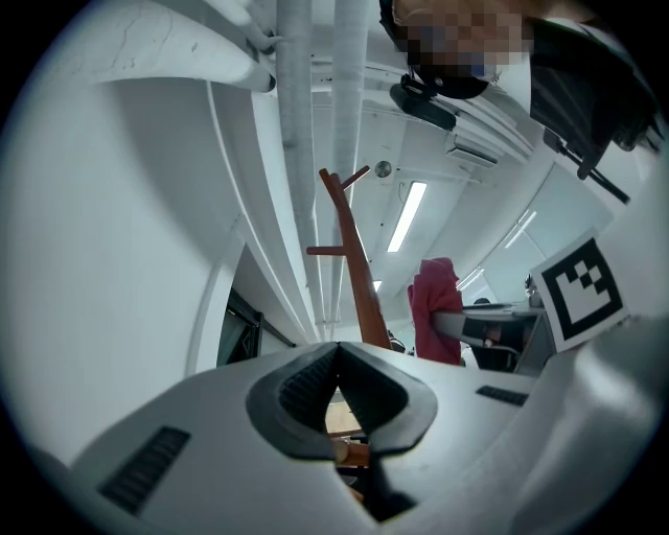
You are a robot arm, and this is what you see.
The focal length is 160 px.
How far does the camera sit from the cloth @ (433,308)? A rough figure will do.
roughly 16 centimetres
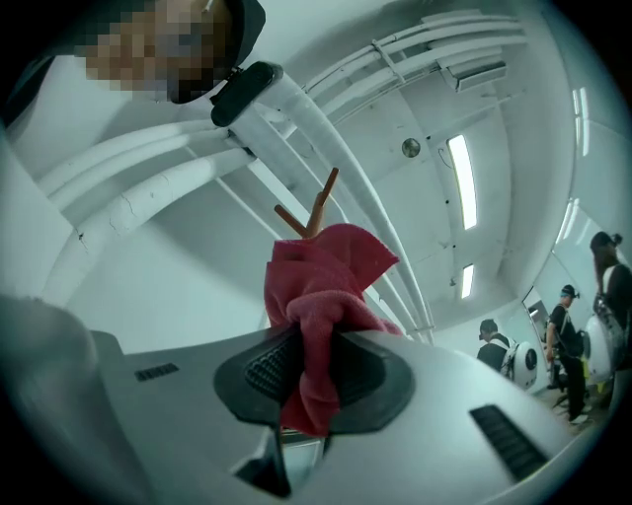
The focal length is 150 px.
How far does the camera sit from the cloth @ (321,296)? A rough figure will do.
roughly 10 centimetres
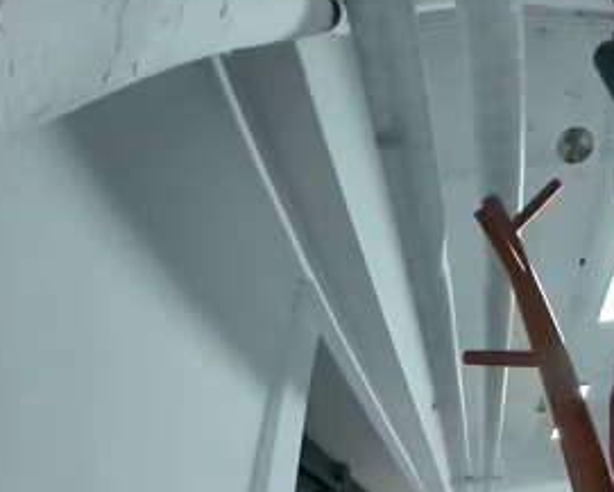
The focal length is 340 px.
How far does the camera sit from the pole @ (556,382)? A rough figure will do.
roughly 22 centimetres
